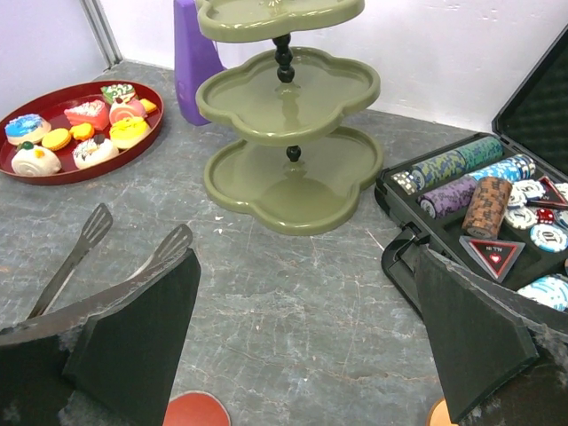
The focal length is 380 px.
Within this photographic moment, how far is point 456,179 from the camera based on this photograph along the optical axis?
18.91 inches

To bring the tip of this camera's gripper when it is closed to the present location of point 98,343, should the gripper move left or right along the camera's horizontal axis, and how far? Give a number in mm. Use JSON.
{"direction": "left", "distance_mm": 47}

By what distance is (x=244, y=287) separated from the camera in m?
0.471

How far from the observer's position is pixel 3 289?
502mm

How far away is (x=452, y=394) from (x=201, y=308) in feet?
1.250

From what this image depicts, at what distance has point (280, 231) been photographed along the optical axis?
52.1 centimetres

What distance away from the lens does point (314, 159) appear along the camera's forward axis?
0.618 m

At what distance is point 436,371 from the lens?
0.379 metres

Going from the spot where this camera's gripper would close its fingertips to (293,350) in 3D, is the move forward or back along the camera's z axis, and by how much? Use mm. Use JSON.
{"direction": "forward", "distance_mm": 261}

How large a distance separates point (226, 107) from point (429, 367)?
1.268ft

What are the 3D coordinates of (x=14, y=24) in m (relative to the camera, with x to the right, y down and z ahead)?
(-0.526, -0.370, 0.785)

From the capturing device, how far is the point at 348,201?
53.6 centimetres

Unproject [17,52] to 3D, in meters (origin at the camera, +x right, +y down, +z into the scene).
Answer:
(-0.534, -0.322, 0.804)

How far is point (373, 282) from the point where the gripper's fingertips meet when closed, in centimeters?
33.2

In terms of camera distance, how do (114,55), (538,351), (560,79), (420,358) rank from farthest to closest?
(114,55)
(560,79)
(420,358)
(538,351)

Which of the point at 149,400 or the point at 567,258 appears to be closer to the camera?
the point at 149,400

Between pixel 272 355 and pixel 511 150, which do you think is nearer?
pixel 272 355

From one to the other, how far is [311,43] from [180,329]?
696 mm

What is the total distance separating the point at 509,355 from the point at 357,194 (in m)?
0.475

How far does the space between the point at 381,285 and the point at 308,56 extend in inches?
13.96

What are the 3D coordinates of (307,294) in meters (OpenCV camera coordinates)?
(0.029, 0.097, 0.457)

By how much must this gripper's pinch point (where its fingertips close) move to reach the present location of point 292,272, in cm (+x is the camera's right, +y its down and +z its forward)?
(0.3, 5.7, 33.1)

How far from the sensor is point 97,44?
95.1 centimetres

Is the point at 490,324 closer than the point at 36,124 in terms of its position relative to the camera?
Yes

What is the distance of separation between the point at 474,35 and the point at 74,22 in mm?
837

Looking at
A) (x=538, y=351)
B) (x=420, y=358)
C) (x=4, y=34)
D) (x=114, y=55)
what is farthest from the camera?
(x=114, y=55)

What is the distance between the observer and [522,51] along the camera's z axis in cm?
56.2
